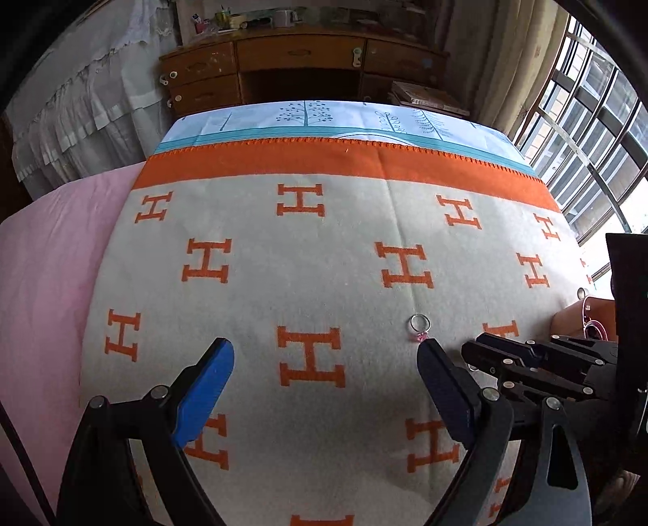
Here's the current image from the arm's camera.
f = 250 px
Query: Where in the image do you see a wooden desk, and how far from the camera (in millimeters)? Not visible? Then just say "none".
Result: [300, 69], 755 mm
